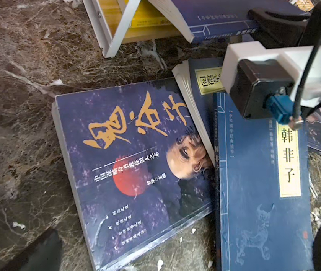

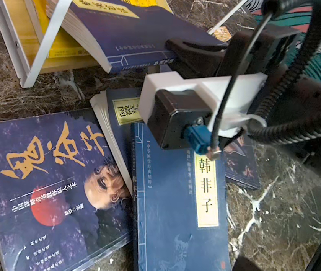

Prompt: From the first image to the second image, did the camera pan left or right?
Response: right

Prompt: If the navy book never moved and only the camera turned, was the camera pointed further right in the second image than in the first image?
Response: yes

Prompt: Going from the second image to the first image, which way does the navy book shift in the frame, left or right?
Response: right

